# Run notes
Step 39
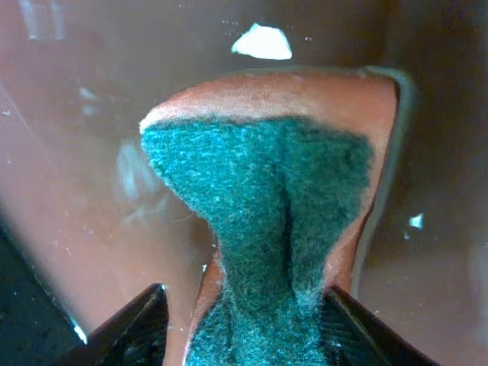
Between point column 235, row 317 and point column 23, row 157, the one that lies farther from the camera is point column 23, row 157.
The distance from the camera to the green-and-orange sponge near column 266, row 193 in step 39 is 7.3 cm.
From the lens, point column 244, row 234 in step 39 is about 7.8 cm away.
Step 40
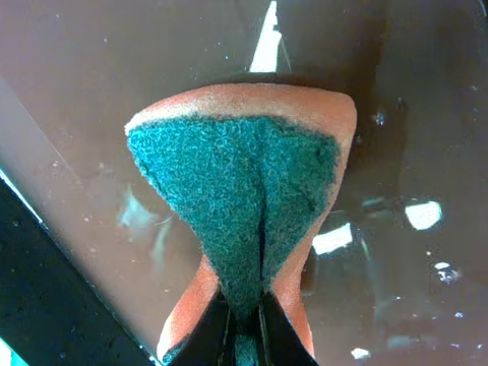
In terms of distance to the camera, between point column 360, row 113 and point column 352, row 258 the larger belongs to point column 352, row 258.
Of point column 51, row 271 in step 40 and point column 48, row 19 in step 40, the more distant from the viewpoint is point column 51, row 271 in step 40.
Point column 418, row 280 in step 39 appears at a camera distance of 9.9 cm.
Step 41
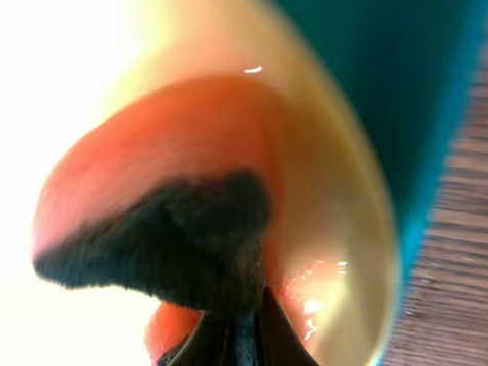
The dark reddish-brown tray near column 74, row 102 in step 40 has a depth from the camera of 11.7 cm.
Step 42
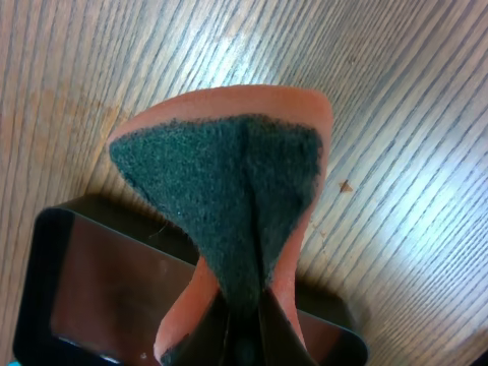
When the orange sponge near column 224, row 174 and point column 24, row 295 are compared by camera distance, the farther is point column 24, row 295.
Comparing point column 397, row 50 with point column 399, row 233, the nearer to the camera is point column 397, row 50.
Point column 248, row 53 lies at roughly 22.2 cm from the camera.
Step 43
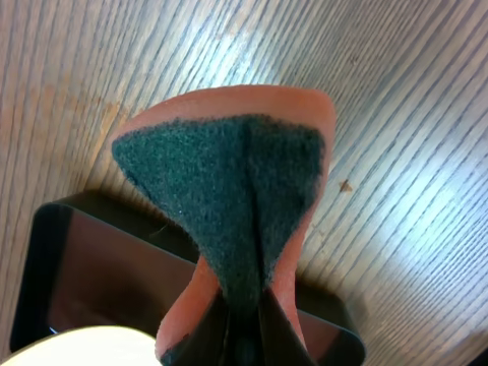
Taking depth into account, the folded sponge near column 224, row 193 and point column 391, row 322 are 26.8 cm apart.
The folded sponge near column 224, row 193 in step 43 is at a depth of 7.9 cm.
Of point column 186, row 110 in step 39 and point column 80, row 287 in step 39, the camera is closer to point column 186, row 110 in step 39.
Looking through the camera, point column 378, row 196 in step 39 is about 8.9 cm away.
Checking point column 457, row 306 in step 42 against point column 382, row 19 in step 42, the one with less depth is point column 382, row 19 in step 42.
